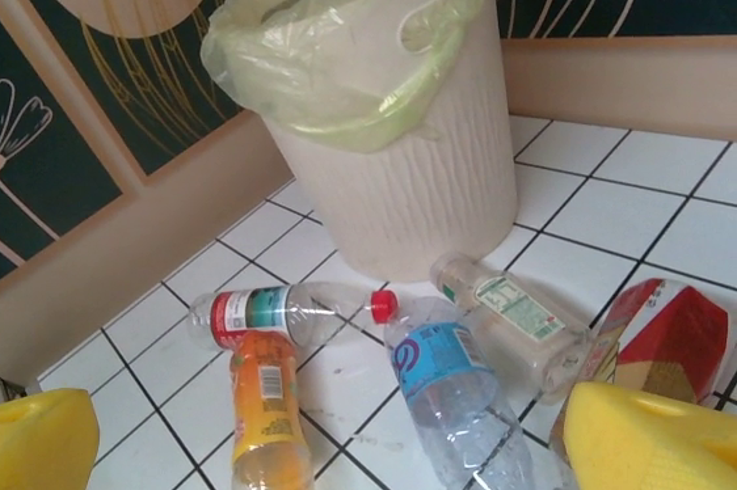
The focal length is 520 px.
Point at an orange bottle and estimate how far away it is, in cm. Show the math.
Location: (268, 415)
Edges: (237, 432), (301, 431)
Apparent span = √((301 − 237)² + (432 − 431)²) = 64 px
Physical span ≈ 5.1 cm
Distance = focal length × physical span / apparent span = 520 × 5.1 / 64 = 41.4 cm
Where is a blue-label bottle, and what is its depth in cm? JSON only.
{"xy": [450, 389], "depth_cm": 36.3}
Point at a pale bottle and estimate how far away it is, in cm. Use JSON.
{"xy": [509, 316], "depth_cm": 40.3}
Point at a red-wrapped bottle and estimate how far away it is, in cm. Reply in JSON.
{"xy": [660, 342], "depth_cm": 32.9}
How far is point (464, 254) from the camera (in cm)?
51.8
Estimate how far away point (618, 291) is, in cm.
45.2
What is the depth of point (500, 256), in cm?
53.7
